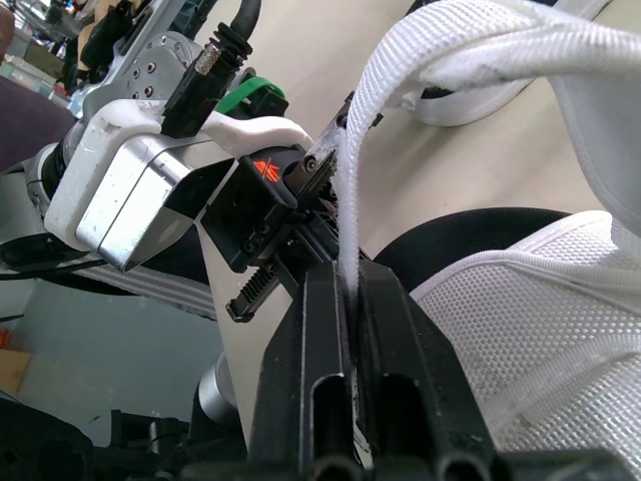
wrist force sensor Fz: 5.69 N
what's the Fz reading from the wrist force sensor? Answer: The wrist force sensor reads 5.69 N on Fz.
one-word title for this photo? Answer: Gripping
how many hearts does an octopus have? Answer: Three hearts
Estimate how far from the lens the white strap at (450, 50) is. Use inches. Answer: Approx. 2.5 in.
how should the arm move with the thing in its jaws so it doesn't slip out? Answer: Pull slowly, keep a firm grip
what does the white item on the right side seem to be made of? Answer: Woven mesh fabric
From the white strap at (450, 50), how far is the surface at (447, 298) (inches)? Answer: Approx. 3.6 in.
